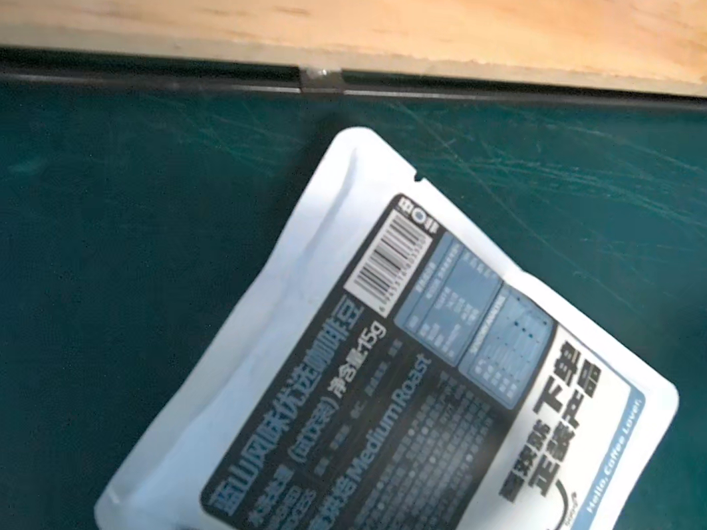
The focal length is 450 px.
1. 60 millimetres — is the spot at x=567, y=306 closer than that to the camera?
No.
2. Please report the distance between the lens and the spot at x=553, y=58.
113 millimetres.
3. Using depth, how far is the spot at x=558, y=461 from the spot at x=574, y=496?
11 millimetres.
